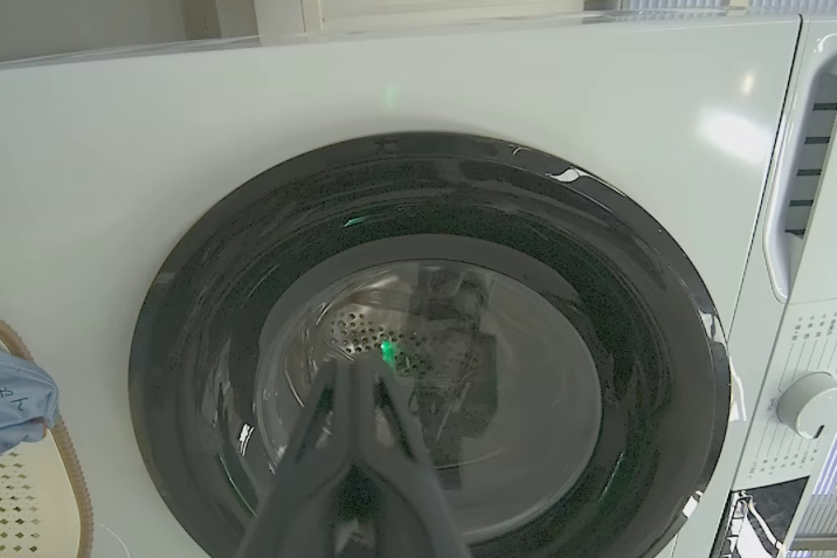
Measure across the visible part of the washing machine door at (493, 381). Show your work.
Real size ≈ 42.8 cm
Endpoints: (141, 308), (713, 427)
Apparent size = √((713 - 141)² + (427 - 308)²) = 584 px
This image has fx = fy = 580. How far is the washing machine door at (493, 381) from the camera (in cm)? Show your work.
Distance from the camera = focal length × real size / apparent size = 580 × 42.8 / 584 = 42.5 cm
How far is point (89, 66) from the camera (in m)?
0.370
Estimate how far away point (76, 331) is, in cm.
46.8
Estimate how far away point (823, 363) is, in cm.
44.7
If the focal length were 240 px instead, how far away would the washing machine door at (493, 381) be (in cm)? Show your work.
Distance from the camera = focal length × real size / apparent size = 240 × 42.8 / 584 = 17.6 cm
